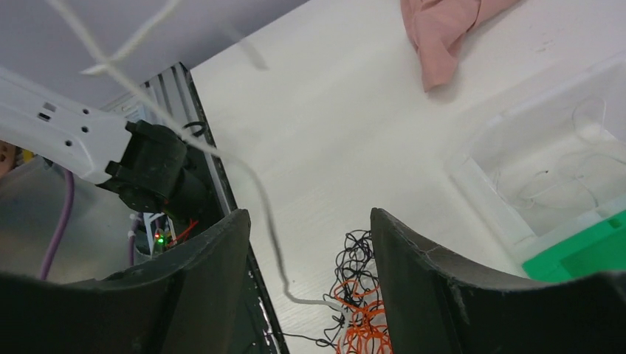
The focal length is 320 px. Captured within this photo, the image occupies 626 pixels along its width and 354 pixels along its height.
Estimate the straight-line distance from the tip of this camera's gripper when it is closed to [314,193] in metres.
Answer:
0.258

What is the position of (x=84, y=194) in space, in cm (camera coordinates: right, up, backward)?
(-37.9, -2.7, -52.8)

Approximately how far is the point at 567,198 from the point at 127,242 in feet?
1.804

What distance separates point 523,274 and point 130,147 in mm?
405

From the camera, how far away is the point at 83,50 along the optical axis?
53.4cm

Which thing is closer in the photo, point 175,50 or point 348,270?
point 348,270

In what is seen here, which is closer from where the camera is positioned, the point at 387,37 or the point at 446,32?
the point at 446,32

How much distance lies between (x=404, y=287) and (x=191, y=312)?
0.059 m

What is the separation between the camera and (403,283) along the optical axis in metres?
0.095

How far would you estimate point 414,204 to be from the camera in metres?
0.365

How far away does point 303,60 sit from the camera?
518 mm

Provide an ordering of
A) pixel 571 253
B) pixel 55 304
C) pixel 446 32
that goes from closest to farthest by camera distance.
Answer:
1. pixel 55 304
2. pixel 571 253
3. pixel 446 32

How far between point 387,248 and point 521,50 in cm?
43.3

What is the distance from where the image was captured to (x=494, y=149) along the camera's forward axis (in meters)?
0.336

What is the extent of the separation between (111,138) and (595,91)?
1.552ft

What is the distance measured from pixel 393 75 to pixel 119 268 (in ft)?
1.552

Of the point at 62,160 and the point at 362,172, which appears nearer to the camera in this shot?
the point at 62,160

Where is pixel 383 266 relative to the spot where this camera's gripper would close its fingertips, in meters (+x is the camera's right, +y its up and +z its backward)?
(0.029, -0.017, 0.029)

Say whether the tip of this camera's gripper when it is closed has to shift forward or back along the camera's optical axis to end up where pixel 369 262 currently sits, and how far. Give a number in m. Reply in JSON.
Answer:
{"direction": "forward", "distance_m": 0.201}

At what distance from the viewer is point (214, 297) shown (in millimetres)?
94

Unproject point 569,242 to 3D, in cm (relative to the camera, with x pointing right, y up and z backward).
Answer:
(20.6, -5.1, -25.2)

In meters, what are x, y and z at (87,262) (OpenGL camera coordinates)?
(-0.329, -0.124, -0.465)

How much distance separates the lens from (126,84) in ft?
1.935

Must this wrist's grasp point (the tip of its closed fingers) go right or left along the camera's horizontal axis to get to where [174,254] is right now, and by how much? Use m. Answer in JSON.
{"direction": "left", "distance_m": 0.038}

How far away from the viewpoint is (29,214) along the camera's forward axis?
1.788 feet

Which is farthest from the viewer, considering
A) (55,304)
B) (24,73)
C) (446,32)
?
(24,73)

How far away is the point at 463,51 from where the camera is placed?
436 mm
